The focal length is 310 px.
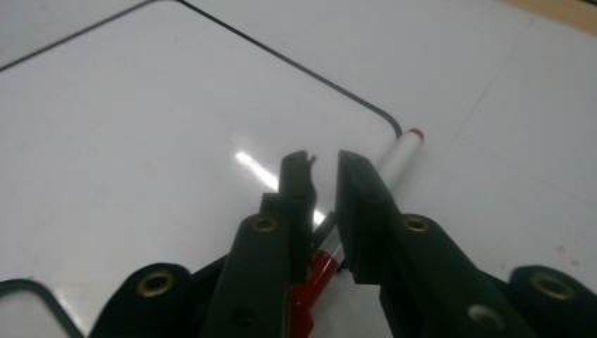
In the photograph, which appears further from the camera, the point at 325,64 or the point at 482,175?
the point at 325,64

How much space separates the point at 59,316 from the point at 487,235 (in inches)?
6.80

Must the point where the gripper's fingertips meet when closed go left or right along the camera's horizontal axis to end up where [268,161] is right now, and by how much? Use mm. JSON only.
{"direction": "left", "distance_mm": 23}

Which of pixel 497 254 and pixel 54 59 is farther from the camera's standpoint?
pixel 54 59

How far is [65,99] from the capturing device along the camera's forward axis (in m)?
0.165

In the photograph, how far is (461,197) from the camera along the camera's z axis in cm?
14.4

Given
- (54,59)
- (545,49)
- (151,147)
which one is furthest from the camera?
(545,49)

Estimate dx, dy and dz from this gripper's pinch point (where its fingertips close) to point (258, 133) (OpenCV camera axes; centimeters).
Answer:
(-2.9, -2.5, 4.4)

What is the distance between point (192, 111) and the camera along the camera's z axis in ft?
0.534

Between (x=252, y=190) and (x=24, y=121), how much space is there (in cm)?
12.6

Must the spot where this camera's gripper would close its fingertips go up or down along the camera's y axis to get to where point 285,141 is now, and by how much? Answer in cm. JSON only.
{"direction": "up", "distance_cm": 2.0}

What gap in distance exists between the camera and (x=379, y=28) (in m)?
0.216

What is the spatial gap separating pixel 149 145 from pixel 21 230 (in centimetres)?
6.0

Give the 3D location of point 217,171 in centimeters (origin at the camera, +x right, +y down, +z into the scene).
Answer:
(-3.8, 0.1, 14.3)

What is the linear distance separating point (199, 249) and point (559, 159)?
183 millimetres

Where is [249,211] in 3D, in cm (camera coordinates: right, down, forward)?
(-2.1, 1.9, 13.2)

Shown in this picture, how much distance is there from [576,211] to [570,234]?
0.014 meters

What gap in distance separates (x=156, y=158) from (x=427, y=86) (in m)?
0.157

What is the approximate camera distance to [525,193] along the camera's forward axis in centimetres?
14.6

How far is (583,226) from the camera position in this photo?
0.138 meters

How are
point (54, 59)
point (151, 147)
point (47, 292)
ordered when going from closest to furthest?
point (47, 292) < point (151, 147) < point (54, 59)

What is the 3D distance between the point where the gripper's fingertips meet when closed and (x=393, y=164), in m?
0.050

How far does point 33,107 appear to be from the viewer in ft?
0.528

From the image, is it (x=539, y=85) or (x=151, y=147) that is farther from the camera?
(x=539, y=85)

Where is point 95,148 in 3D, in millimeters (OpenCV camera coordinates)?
(-99, -10, 148)

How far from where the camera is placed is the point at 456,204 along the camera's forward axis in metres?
0.142

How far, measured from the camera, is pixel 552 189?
148mm
